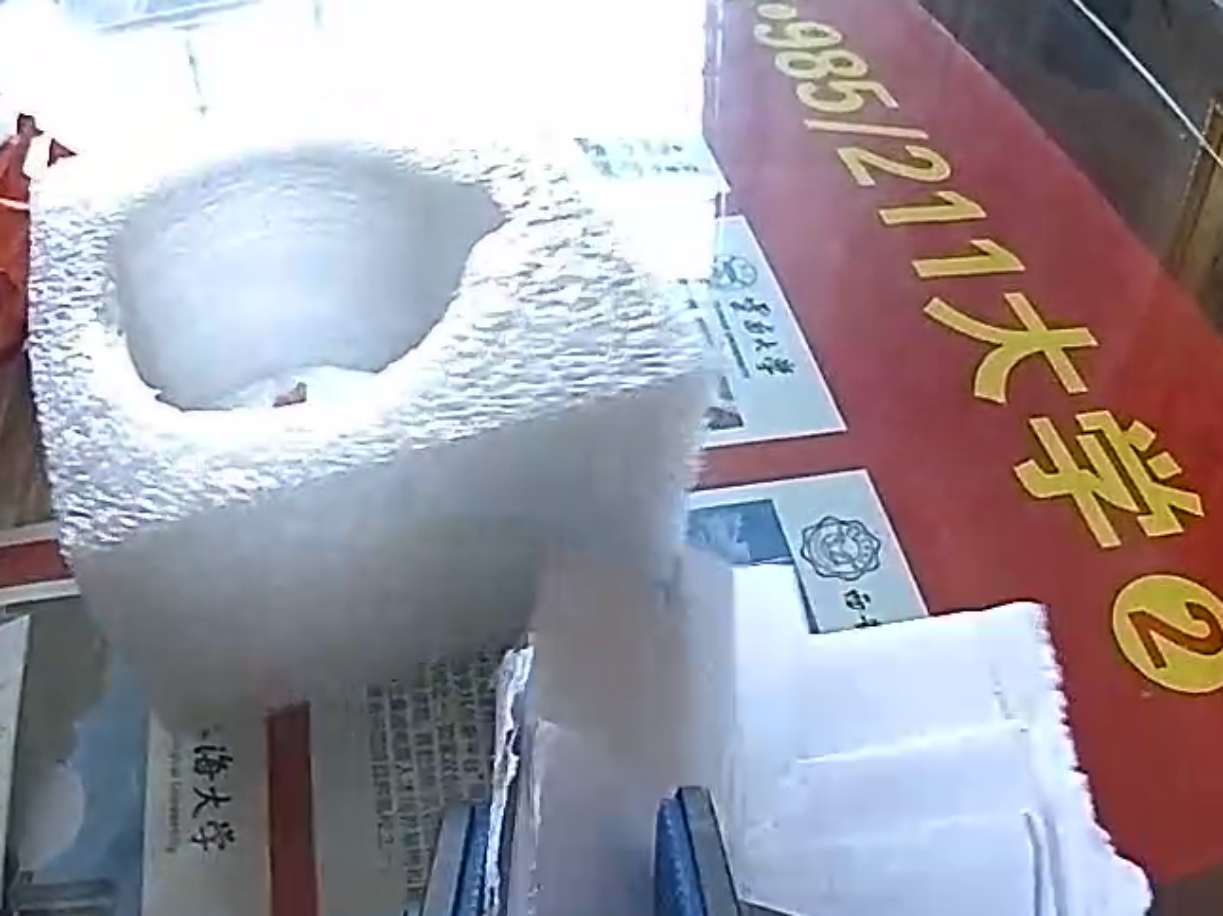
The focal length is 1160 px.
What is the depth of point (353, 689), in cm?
16.9
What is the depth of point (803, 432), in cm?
20.5
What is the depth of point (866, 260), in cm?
24.0
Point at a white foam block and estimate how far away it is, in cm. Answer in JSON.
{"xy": [307, 360], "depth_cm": 16.8}
